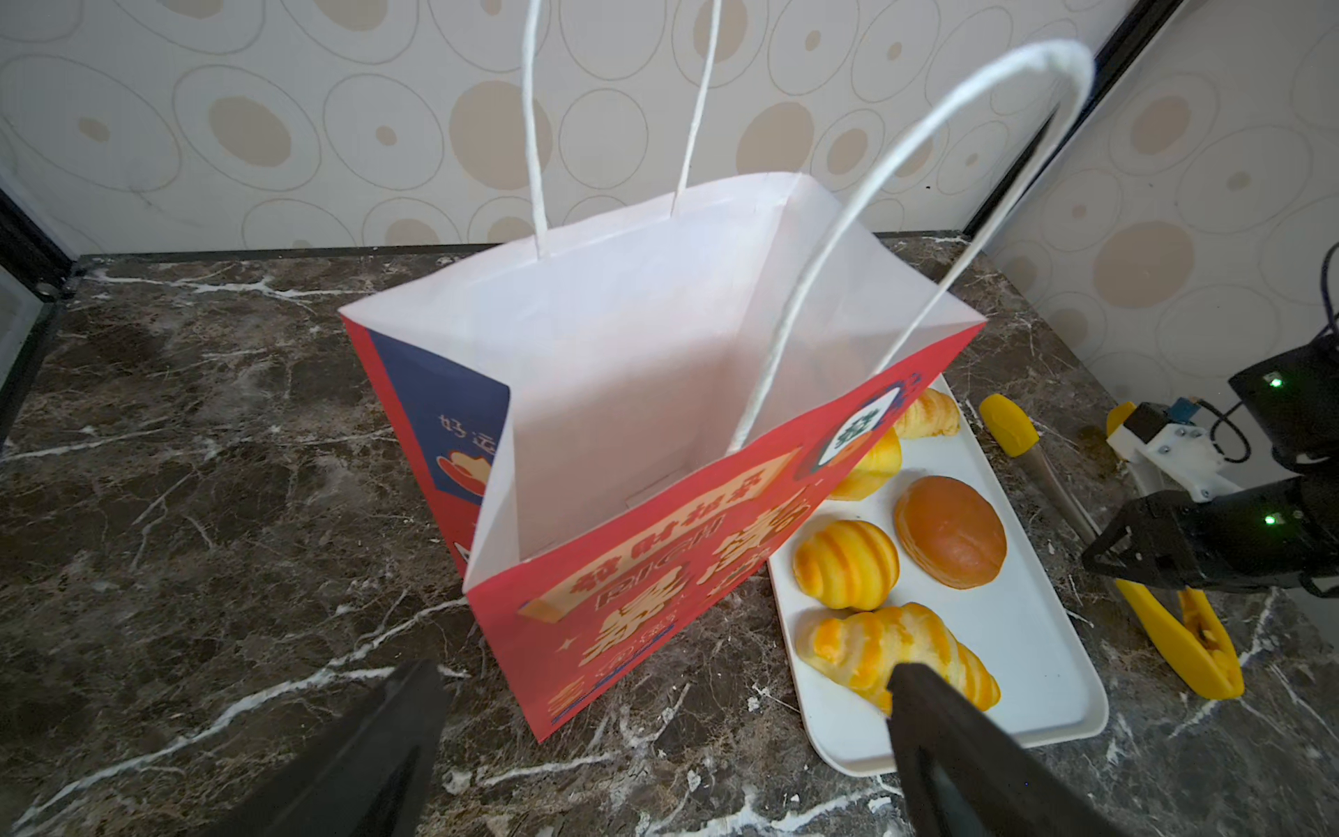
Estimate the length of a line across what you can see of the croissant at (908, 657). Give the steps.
Real span ~ 12.6 cm
Edges: (807, 662), (975, 655)
Apparent span = sqrt((975 - 807)**2 + (662 - 655)**2) = 168 px
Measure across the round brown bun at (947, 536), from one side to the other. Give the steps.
Real span ~ 8.3 cm
Edges: (919, 565), (985, 499)
Apparent span = sqrt((985 - 919)**2 + (565 - 499)**2) = 93 px
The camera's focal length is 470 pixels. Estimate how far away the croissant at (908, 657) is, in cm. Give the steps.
Depth = focal length * real span / apparent span = 470 * 12.6 / 168 = 35.2 cm
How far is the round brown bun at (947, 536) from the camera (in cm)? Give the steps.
Depth = focal length * real span / apparent span = 470 * 8.3 / 93 = 41.9 cm
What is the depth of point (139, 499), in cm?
34.1
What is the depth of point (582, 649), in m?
0.201
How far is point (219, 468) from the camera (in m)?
0.362
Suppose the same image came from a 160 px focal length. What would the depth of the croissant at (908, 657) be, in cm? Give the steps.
Depth = focal length * real span / apparent span = 160 * 12.6 / 168 = 12.0 cm
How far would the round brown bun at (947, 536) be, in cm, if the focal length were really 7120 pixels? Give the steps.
Depth = focal length * real span / apparent span = 7120 * 8.3 / 93 = 635.4 cm
